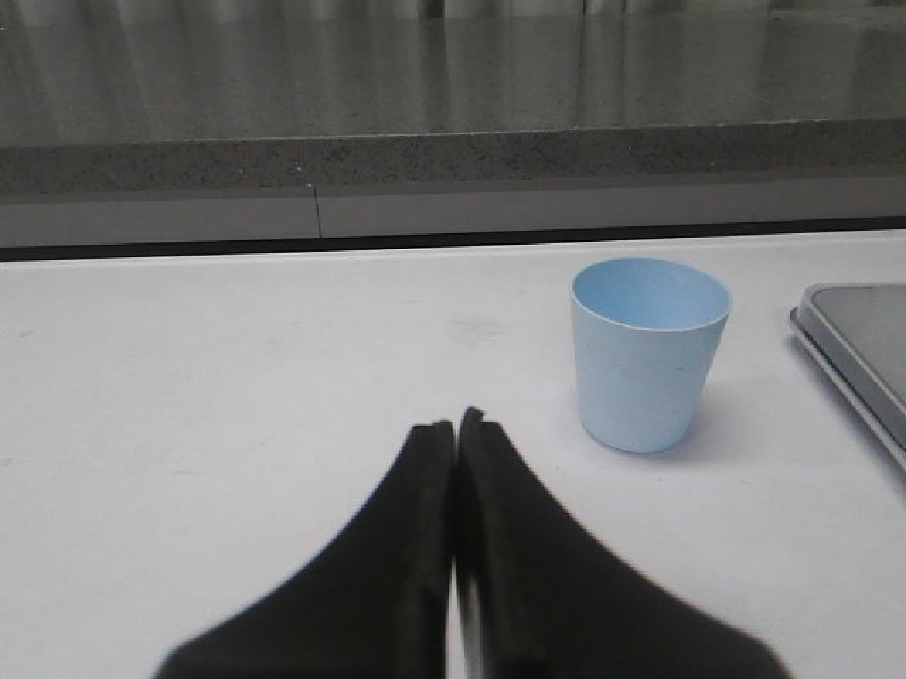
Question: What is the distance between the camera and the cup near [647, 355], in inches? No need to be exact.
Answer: 13 inches.

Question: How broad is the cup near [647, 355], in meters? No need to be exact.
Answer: 0.07 meters.

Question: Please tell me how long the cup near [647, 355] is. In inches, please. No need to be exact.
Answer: 4 inches.

